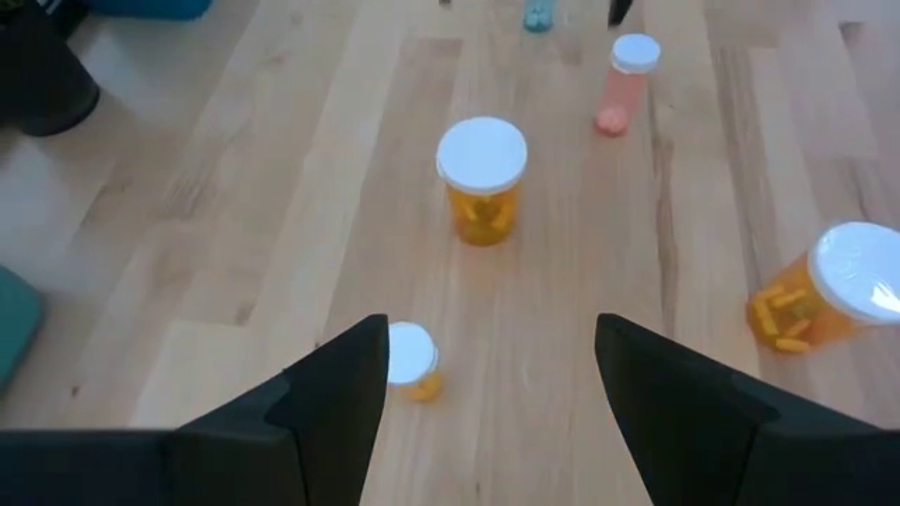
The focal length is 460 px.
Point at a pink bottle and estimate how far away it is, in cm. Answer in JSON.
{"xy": [636, 48], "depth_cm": 25.7}
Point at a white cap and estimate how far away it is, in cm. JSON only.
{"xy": [483, 148], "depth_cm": 22.6}
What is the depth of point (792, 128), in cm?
30.0
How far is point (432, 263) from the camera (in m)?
0.274
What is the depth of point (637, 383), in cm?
8.7
